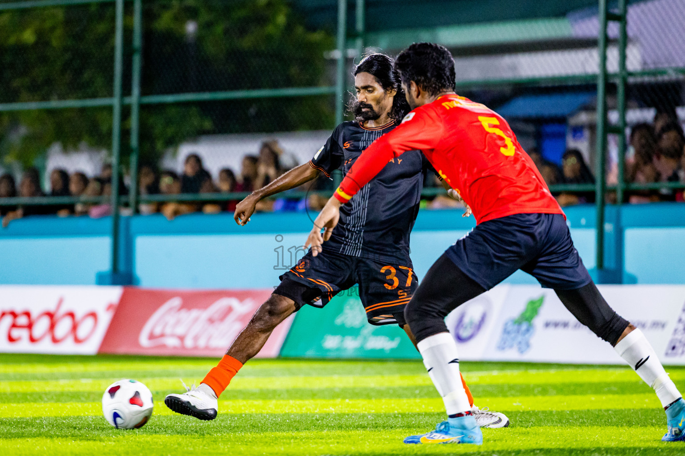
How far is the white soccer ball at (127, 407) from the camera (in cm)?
1050.0
